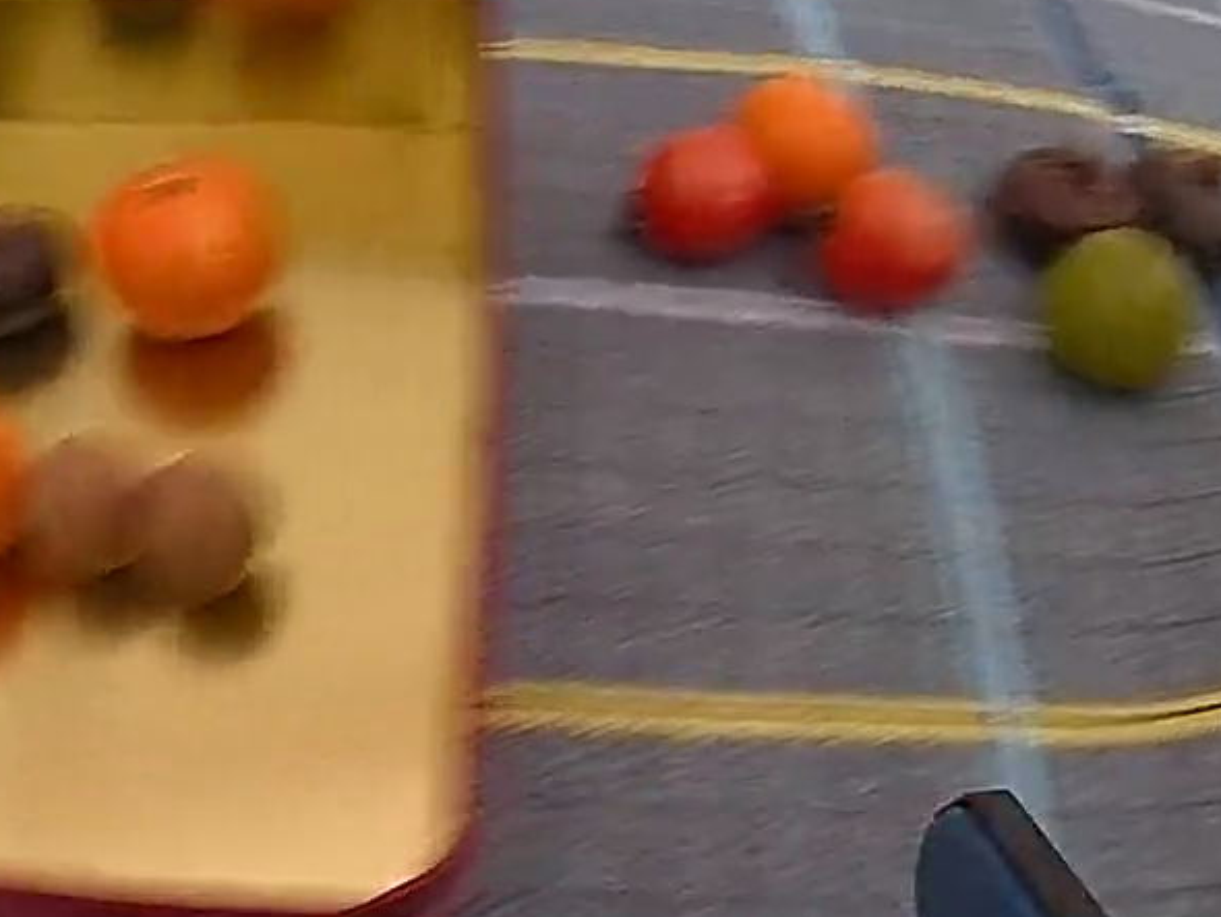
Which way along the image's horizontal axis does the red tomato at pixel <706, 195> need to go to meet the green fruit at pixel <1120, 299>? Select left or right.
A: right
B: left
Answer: A
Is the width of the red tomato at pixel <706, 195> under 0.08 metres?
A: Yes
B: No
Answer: A
